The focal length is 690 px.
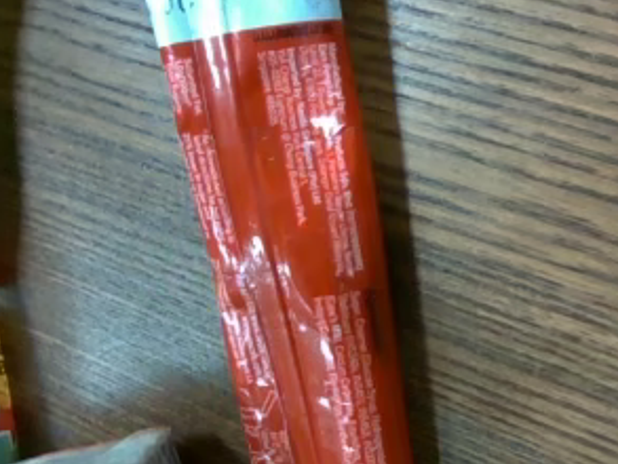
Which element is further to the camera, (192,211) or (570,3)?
(192,211)

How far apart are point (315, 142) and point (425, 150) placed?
0.018 metres

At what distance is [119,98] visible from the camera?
0.136 m

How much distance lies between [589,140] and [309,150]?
0.042 meters

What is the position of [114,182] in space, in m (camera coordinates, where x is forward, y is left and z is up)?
(0.139, 0.037, 0.009)

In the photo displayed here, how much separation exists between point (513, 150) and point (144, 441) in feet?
0.276

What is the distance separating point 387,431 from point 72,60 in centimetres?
9.2

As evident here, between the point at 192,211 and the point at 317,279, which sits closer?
the point at 317,279

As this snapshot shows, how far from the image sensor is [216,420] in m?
0.136

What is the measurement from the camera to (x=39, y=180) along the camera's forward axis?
14.9cm

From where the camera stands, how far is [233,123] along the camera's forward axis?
0.106 metres

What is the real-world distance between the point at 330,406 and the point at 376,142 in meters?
0.044

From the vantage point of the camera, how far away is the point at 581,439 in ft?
0.337

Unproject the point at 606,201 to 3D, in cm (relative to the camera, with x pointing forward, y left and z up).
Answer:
(9.7, -4.4, 0.5)

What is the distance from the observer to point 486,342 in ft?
0.355

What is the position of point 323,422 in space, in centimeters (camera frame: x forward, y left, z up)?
(11.1, -0.3, -3.1)

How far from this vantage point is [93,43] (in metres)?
0.137

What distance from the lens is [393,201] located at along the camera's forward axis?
113 millimetres

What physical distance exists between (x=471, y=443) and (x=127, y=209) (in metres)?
0.079

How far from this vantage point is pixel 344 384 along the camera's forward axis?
0.108m

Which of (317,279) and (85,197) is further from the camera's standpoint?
(85,197)
